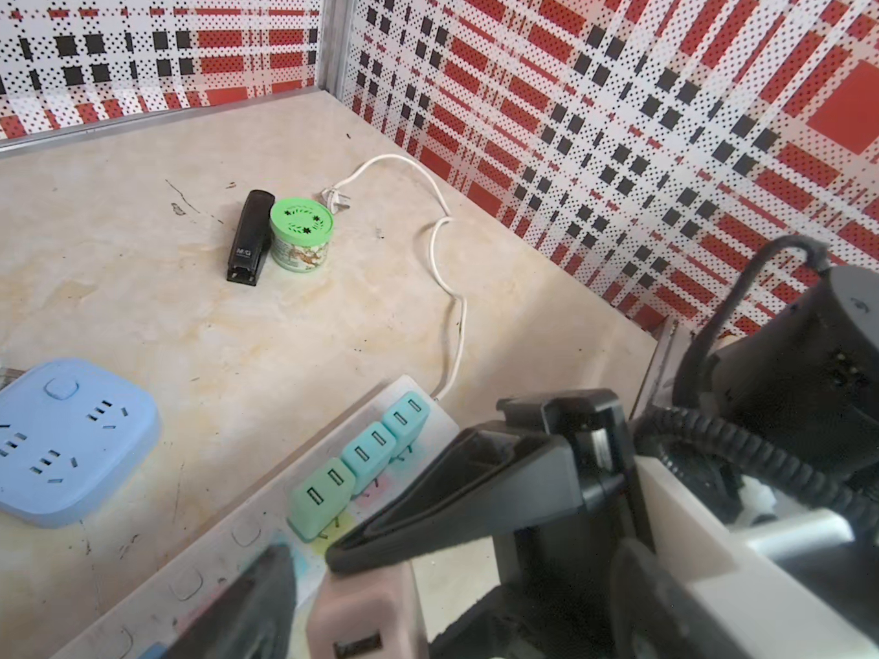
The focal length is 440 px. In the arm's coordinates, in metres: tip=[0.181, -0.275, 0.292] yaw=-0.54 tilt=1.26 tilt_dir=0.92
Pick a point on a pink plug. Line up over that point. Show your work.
Pink plug: pixel (360, 636)
Going straight down, the gripper lands at: (413, 611)
Offset right in the image: about -0.012 m
Offset up in the image: about -0.005 m
Image right, in the arm's axes = (cos(yaw), sin(yaw)) = (cos(-0.54), sin(-0.54)) = (0.858, -0.514)
Image up, in the arm's axes = (-sin(yaw), cos(yaw)) = (0.514, 0.858)
Move = offset right * image right + offset up * image up = -0.012 * (0.858, -0.514) + (-0.005) * (0.514, 0.858) = (-0.013, 0.002) m
New position = tip + move = (0.181, -0.275) + (-0.013, 0.002) = (0.168, -0.273) m
Length of the move = sqrt((-0.013)^2 + 0.002^2) = 0.013 m
Lined up before moving (within 0.02 m)? 0.013 < 0.02, so yes
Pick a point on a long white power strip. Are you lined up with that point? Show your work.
Long white power strip: pixel (219, 548)
Going straight down, the gripper lands at: (413, 611)
Offset right in the image: about -0.083 m
Offset up in the image: about 0.078 m
Image right, in the arm's axes = (cos(yaw), sin(yaw)) = (cos(-0.54), sin(-0.54)) = (0.858, -0.514)
Image up, in the arm's axes = (-sin(yaw), cos(yaw)) = (0.514, 0.858)
Move = offset right * image right + offset up * image up = -0.083 * (0.858, -0.514) + 0.078 * (0.514, 0.858) = (-0.031, 0.110) m
New position = tip + move = (0.181, -0.275) + (-0.031, 0.110) = (0.150, -0.165) m
Length of the move = sqrt((-0.031)^2 + 0.110^2) = 0.114 m
Lined up (within 0.02 m)? 0.114 >= 0.02, so no
